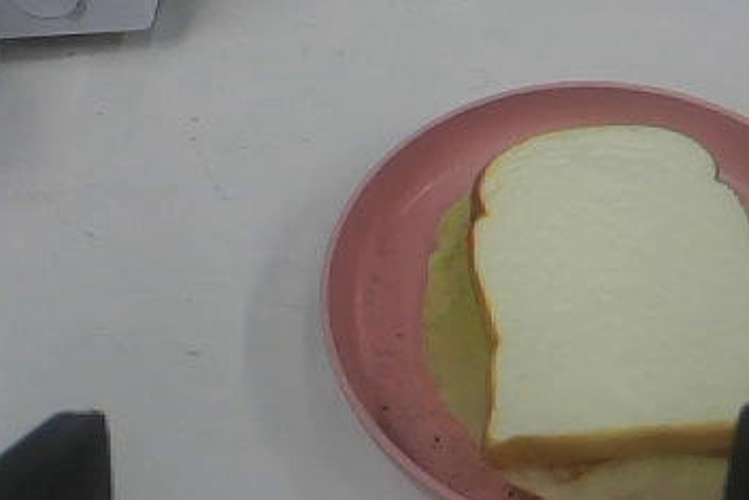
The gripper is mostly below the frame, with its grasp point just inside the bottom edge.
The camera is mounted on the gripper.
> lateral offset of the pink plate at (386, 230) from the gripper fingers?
left: 0.6 cm
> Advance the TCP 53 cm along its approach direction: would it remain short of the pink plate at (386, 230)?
no
